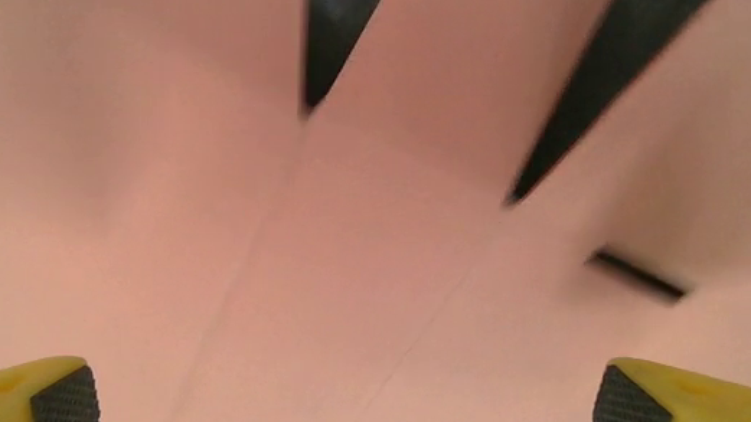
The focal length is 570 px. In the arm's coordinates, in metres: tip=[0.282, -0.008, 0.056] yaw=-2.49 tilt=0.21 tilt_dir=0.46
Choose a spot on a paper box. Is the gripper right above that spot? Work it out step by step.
Paper box: pixel (309, 264)
Where the gripper would land: (380, 254)
Gap right in the image ≈ -0.017 m
Gap up in the image ≈ -0.004 m
Image right, in the arm's axes = (cos(yaw), sin(yaw)) = (cos(-2.49), sin(-2.49)) = (-0.795, -0.606)
Image up, in the arm's axes = (-sin(yaw), cos(yaw)) = (0.606, -0.795)
Move = gap right × image right + gap up × image up = -0.017 × (-0.795, -0.606) + (-0.004) × (0.606, -0.795) = (0.011, 0.013) m
Goal = tip + move = (0.282, -0.008) + (0.011, 0.013) = (0.293, 0.005) m
Distance to move = √(0.011² + 0.013²) = 0.017 m
Lined up (within 0.02 m)? 0.017 < 0.02, so yes
